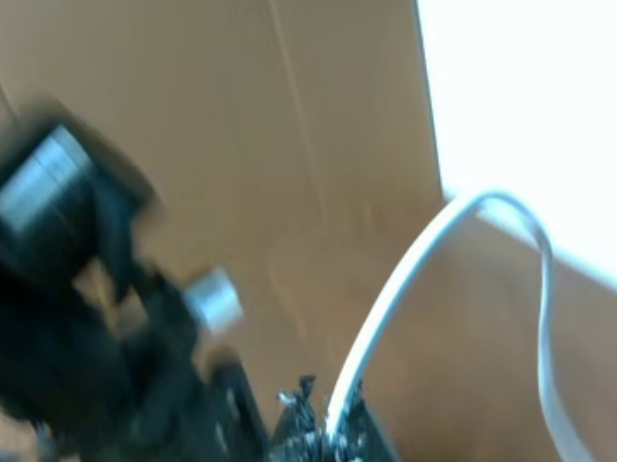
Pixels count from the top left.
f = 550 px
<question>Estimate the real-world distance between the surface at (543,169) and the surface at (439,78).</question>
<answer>25.1 centimeters</answer>
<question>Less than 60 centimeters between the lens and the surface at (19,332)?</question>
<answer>yes</answer>
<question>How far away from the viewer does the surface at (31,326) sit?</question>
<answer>24.3 centimeters</answer>
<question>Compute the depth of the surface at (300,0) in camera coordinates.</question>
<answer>79.9 centimeters</answer>
